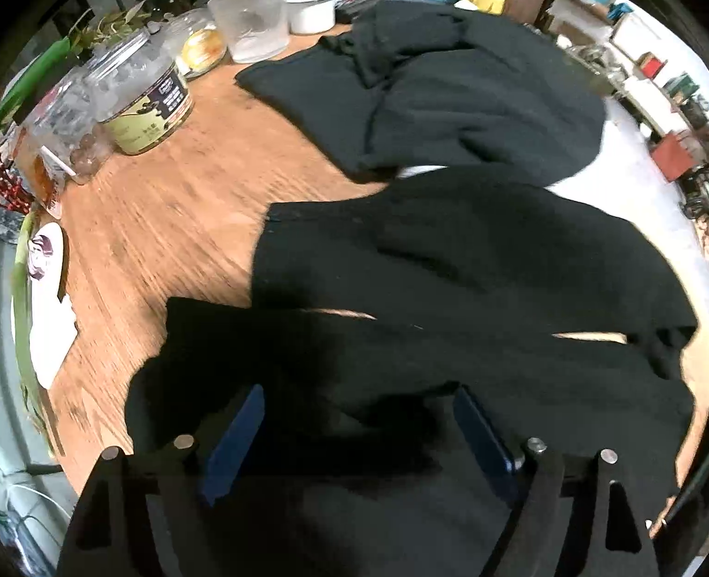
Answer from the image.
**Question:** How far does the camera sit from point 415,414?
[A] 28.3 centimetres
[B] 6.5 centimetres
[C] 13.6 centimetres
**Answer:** [C] 13.6 centimetres

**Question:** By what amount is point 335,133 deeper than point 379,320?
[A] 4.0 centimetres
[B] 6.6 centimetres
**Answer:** [A] 4.0 centimetres

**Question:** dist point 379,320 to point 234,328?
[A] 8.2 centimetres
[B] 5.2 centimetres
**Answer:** [A] 8.2 centimetres

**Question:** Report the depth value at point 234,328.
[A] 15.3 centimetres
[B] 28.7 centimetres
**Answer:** [A] 15.3 centimetres

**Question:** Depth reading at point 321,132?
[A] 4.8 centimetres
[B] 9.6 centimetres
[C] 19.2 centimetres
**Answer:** [C] 19.2 centimetres

